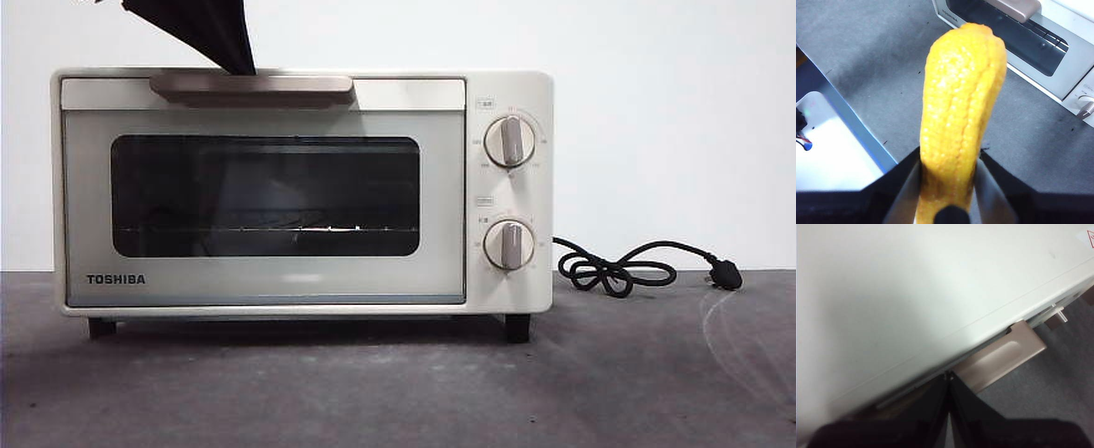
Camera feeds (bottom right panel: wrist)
1. Compute the distance from the fingertips to the handle located at (1000, 362).
(1) 10.0 centimeters
(2) 15.5 centimeters
(3) 4.2 centimeters
(4) 6.5 centimeters
3
